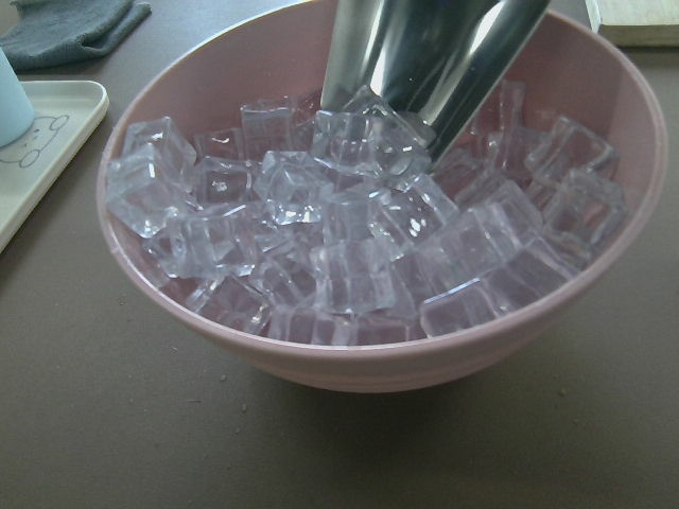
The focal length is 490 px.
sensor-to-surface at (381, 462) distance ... 197 mm
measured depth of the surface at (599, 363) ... 211 mm
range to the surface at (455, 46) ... 194 mm
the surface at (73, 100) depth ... 388 mm
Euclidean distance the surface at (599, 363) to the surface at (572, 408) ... 25 mm
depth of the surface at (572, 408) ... 201 mm
